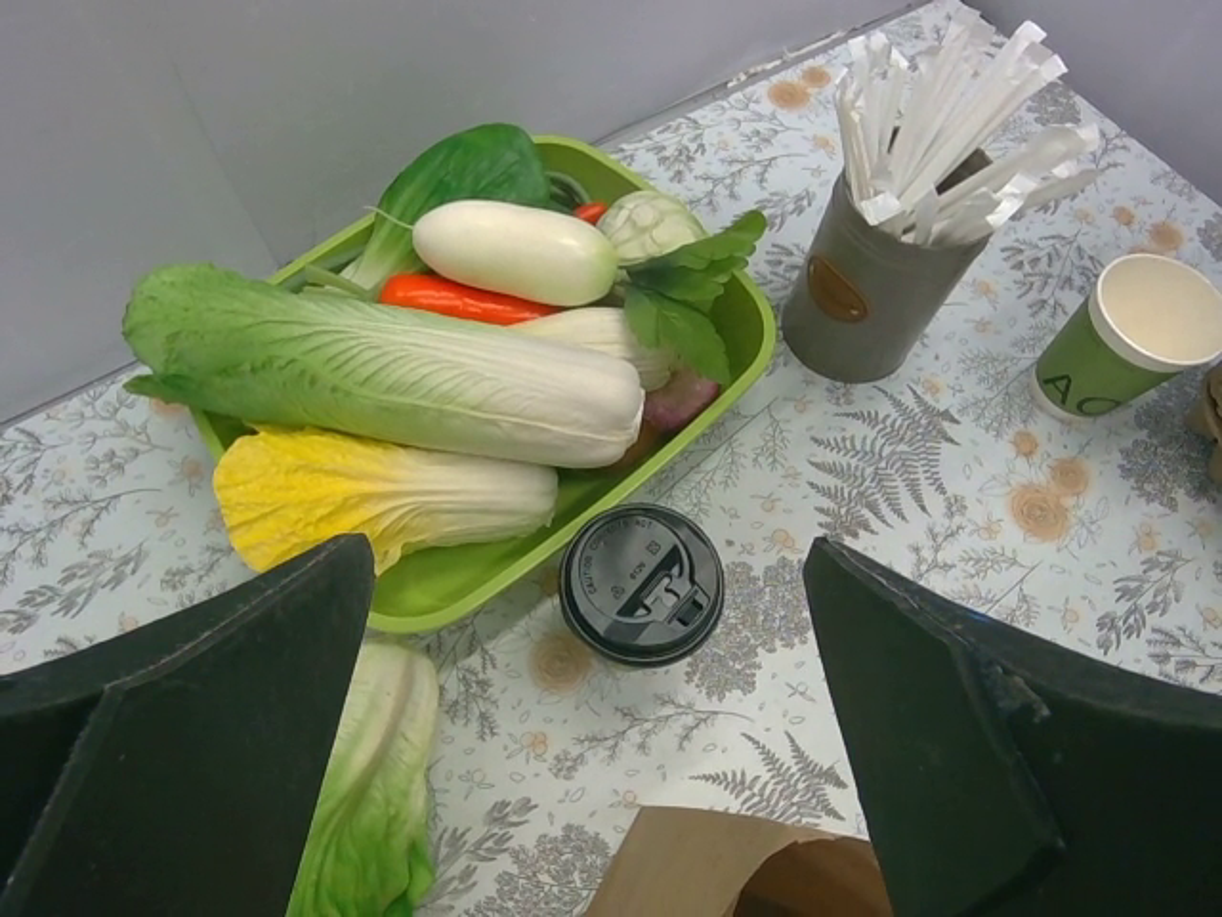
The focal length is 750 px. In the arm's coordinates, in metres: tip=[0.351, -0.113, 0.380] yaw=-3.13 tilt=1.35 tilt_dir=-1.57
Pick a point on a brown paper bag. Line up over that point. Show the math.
Brown paper bag: at (711, 860)
Where the gripper would land: (573, 755)
Offset right in the image ≈ 0.037 m
Offset up in the image ≈ -0.055 m
Image right, in the arm's axes = (cos(yaw), sin(yaw)) = (cos(-3.13), sin(-3.13)) = (-1.000, -0.012)
Image up, in the arm's axes = (-sin(yaw), cos(yaw)) = (0.012, -1.000)
Move = offset right × image right + offset up × image up = 0.037 × (-1.000, -0.012) + (-0.055) × (0.012, -1.000) = (-0.038, 0.055) m
New position = tip + move = (0.351, -0.113) + (-0.038, 0.055) = (0.313, -0.058) m
Distance to move = √((-0.038)² + 0.055²) = 0.067 m
Lined up already (within 0.02 m)? 0.067 ≥ 0.02, so no
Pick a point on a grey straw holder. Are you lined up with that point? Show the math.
Grey straw holder: at (867, 295)
Where the gripper would land: (573, 755)
Offset right in the image ≈ 0.190 m
Offset up in the image ≈ 0.278 m
Image right, in the arm's axes = (cos(yaw), sin(yaw)) = (cos(-3.13), sin(-3.13)) = (-1.000, -0.012)
Image up, in the arm's axes = (-sin(yaw), cos(yaw)) = (0.012, -1.000)
Move = offset right × image right + offset up × image up = 0.190 × (-1.000, -0.012) + 0.278 × (0.012, -1.000) = (-0.187, -0.280) m
New position = tip + move = (0.351, -0.113) + (-0.187, -0.280) = (0.164, -0.393) m
Distance to move = √((-0.187)² + (-0.280)²) = 0.337 m
Lined up (within 0.02 m)? 0.337 ≥ 0.02, so no
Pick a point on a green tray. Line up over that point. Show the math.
Green tray: at (434, 587)
Where the gripper would land: (573, 755)
Offset right in the image ≈ -0.095 m
Offset up in the image ≈ 0.102 m
Image right, in the arm's axes = (cos(yaw), sin(yaw)) = (cos(-3.13), sin(-3.13)) = (-1.000, -0.012)
Image up, in the arm's axes = (-sin(yaw), cos(yaw)) = (0.012, -1.000)
Move = offset right × image right + offset up × image up = -0.095 × (-1.000, -0.012) + 0.102 × (0.012, -1.000) = (0.096, -0.101) m
New position = tip + move = (0.351, -0.113) + (0.096, -0.101) = (0.447, -0.214) m
Distance to move = √(0.096² + (-0.101)²) = 0.139 m
Lined up already (within 0.02 m)? 0.139 ≥ 0.02, so no
